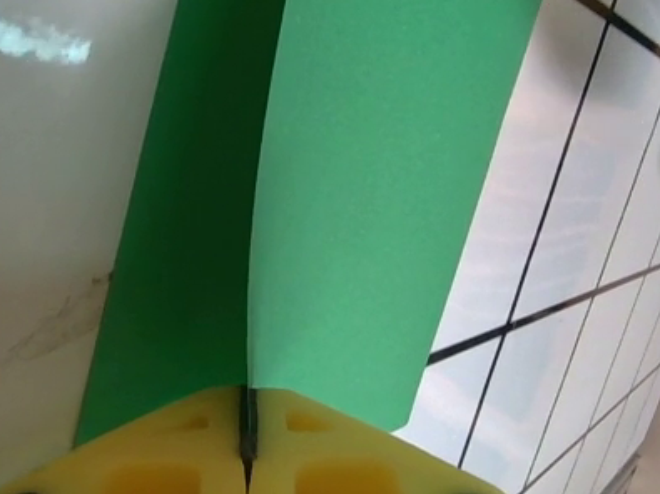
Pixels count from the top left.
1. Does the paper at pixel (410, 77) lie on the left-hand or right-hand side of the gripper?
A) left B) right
B)
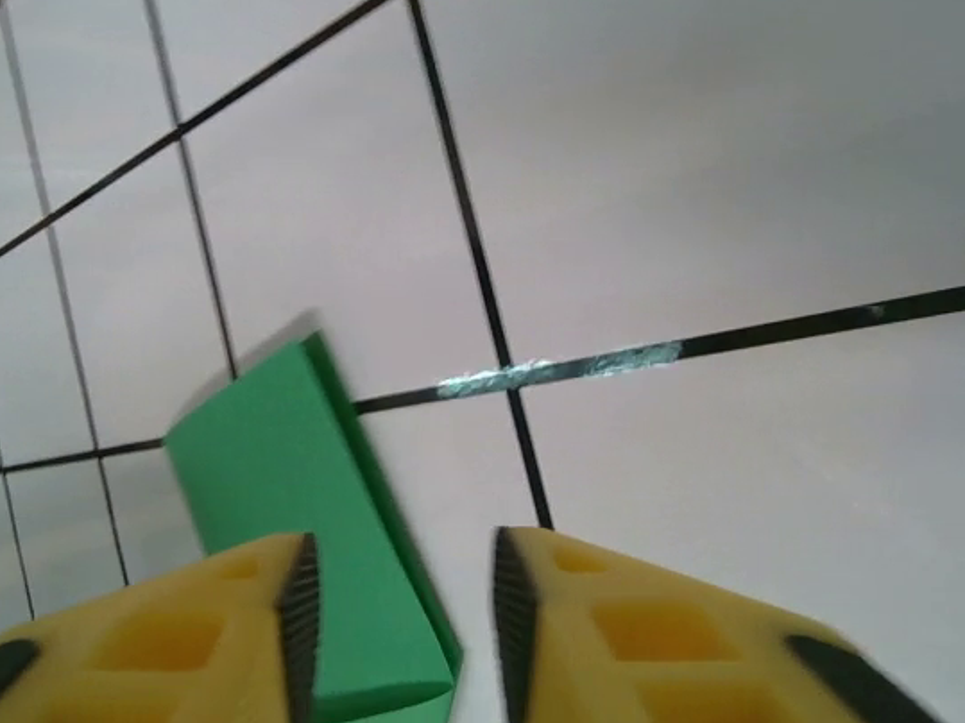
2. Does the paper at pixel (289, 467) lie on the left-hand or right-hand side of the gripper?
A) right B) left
B)
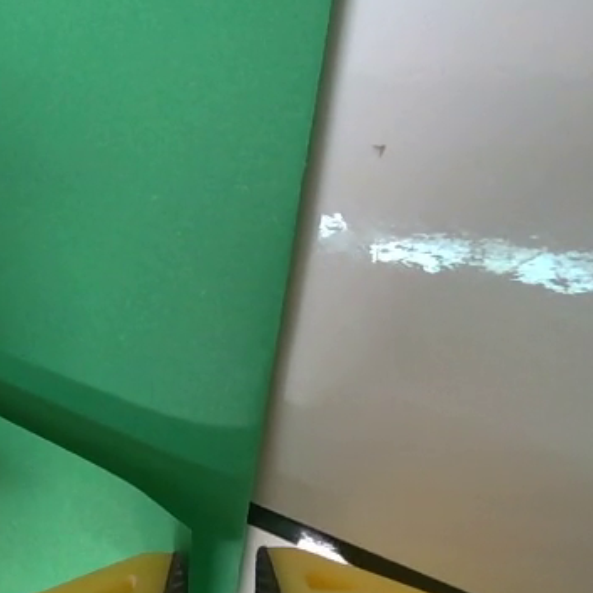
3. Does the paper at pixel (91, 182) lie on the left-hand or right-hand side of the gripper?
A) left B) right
A)
